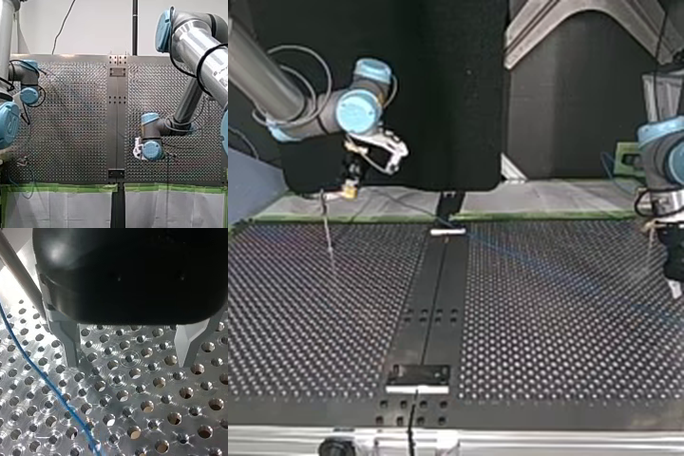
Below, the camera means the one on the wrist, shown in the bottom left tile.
At what distance from the camera does pixel x=213, y=427 appear?
~18.2 cm

At what distance from the camera does pixel x=144, y=361 appear?
~22.1 cm

At what distance from the camera does pixel x=84, y=414 appear?
~20.9 cm

At what distance from the camera does pixel x=215, y=385 appear?
~19.7 cm

At what distance from the camera does pixel x=79, y=422 appear?
~20.6 cm

At what distance from the camera does pixel x=167, y=343 appear?
~22.5 cm

please estimate depth for pixel x=95, y=385
~22.1 cm

